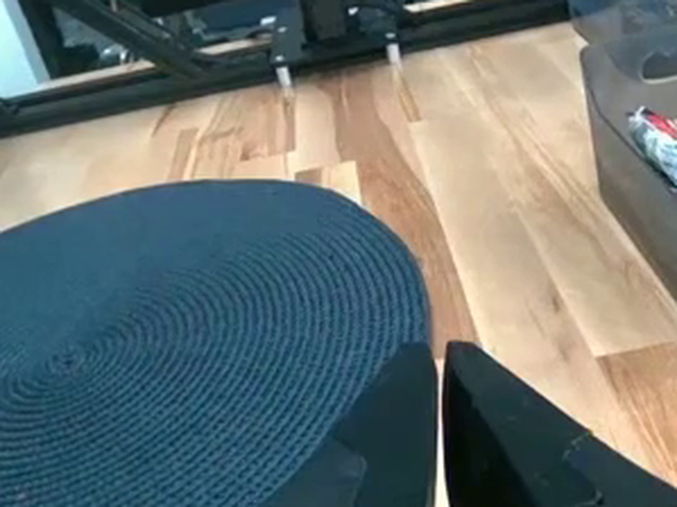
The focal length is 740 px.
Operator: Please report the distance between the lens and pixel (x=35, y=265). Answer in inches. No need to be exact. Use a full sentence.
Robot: The distance from the camera to pixel (x=35, y=265) is 19 in.
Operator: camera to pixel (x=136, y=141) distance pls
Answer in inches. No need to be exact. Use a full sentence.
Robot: The camera sees pixel (x=136, y=141) at a depth of 26 in.
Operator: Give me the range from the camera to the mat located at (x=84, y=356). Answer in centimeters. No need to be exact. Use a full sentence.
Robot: The mat located at (x=84, y=356) is at a depth of 38 cm.
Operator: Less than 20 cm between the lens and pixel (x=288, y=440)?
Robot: No.
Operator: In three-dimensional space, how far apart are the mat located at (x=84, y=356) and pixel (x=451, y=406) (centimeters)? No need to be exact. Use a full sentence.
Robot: As the crow flies, the mat located at (x=84, y=356) to pixel (x=451, y=406) is 32 cm.
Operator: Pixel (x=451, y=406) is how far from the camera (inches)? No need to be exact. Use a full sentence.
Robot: The distance between the lens and pixel (x=451, y=406) is 3 in.
